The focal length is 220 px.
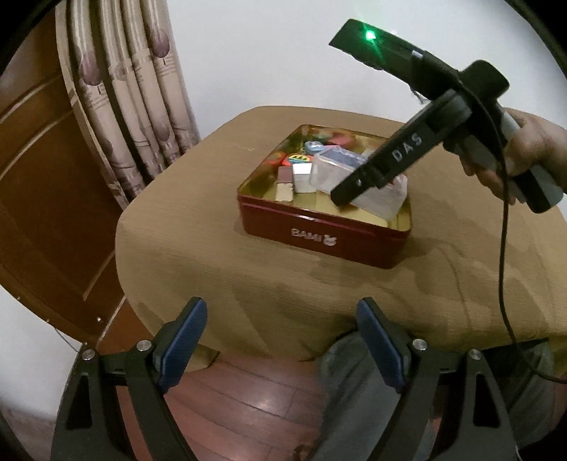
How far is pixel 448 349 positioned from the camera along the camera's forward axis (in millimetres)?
164

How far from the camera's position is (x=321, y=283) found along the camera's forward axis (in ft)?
0.659

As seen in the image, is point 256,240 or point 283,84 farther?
point 283,84

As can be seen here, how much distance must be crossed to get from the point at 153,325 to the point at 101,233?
1.703ft

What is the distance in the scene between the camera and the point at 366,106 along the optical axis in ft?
1.731

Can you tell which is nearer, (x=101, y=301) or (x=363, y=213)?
(x=363, y=213)

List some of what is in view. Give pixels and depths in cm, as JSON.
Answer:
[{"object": "reddish wood floor", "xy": [248, 390], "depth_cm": 57.6}, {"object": "table", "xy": [269, 284], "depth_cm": 20.7}, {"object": "red tin", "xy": [319, 234], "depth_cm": 19.9}]

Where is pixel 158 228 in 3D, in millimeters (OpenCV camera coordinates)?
(-170, -15, 265)

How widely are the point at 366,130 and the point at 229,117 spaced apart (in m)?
0.513

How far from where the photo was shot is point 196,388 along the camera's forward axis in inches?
22.72

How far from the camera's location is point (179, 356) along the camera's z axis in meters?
0.072

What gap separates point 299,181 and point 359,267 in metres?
0.130

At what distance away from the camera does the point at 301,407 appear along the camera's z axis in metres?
0.532

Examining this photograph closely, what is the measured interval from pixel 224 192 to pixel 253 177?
85 millimetres

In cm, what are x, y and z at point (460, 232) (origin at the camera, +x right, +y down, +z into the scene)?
(24.9, -1.0, 23.1)

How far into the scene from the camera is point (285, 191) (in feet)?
0.825

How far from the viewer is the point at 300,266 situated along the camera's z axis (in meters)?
0.213

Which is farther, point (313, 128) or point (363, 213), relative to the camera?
point (313, 128)
